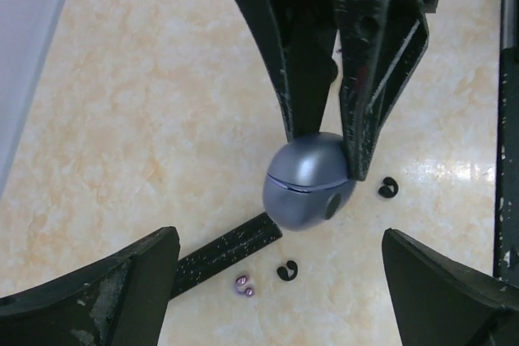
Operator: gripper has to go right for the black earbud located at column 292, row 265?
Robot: yes
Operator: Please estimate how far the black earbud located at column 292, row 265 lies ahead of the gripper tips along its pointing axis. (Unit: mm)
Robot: 136
